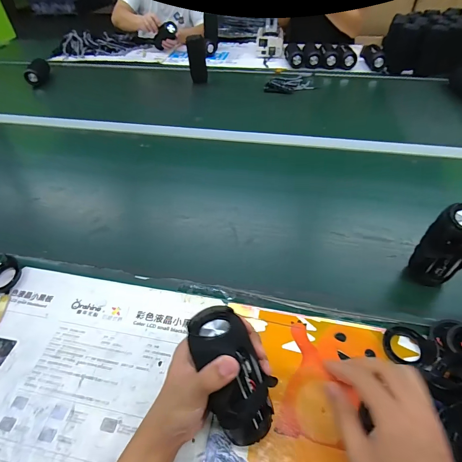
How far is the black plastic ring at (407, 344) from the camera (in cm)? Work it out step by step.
Edges: (382, 342), (426, 342)
Physical size ≈ 6.4 cm
Apparent size = 426 − 382 = 44 px
Focal length ≈ 300 px
Depth = focal length × physical size ÷ apparent size = 300 × 6.4 ÷ 44 = 43.6 cm
